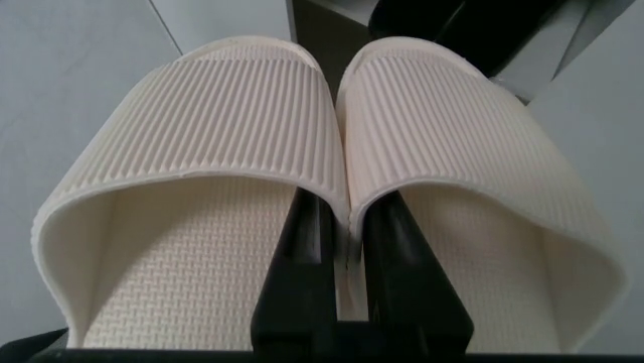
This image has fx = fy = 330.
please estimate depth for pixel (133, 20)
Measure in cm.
Estimated at 92.1 cm.
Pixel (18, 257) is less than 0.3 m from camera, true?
No
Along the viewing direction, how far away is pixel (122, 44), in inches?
35.0 in.
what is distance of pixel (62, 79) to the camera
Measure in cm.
85.3 cm from the camera.
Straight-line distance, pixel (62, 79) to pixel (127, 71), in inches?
About 6.7 in.
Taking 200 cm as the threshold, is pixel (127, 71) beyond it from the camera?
No
